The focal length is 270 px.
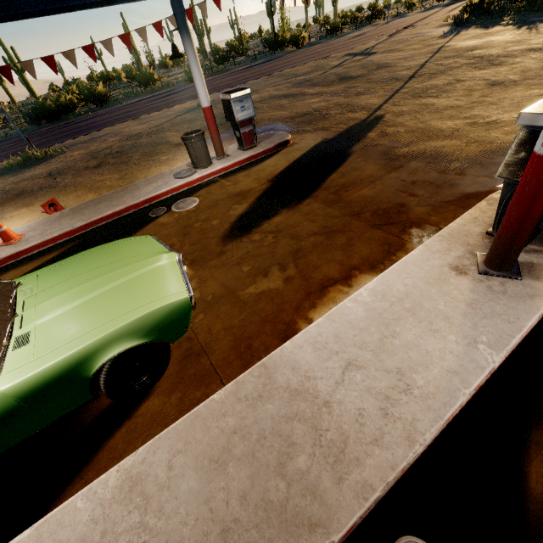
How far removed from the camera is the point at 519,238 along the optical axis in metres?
2.88

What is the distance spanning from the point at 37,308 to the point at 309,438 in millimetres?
3085

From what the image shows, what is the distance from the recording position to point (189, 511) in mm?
2070

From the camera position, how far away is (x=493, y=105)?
7.95m

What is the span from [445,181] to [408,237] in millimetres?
2033

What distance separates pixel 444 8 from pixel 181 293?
162ft

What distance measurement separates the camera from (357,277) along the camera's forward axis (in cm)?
385

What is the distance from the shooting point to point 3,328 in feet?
8.91

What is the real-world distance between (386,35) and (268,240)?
2786cm

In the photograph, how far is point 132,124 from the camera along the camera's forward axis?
47.3 ft

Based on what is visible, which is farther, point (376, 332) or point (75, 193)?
point (75, 193)

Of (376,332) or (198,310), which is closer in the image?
(376,332)

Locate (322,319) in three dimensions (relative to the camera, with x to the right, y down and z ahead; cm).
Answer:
(60, 56, 317)

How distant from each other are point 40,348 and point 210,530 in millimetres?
2140

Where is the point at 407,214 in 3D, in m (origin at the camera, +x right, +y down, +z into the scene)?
(2.39, -1.01, 4.77)

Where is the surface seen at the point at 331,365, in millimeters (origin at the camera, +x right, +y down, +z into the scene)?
(603, 946, 2738)

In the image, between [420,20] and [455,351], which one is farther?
[420,20]

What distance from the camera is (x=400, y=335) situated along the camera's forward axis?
2.85m

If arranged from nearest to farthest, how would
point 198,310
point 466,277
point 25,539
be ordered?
point 25,539 < point 466,277 < point 198,310

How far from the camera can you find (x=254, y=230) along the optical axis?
5.25 meters

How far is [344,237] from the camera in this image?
15.0 feet

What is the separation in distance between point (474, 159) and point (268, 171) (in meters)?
4.74

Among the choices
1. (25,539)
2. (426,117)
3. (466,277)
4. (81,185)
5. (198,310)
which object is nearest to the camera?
(25,539)
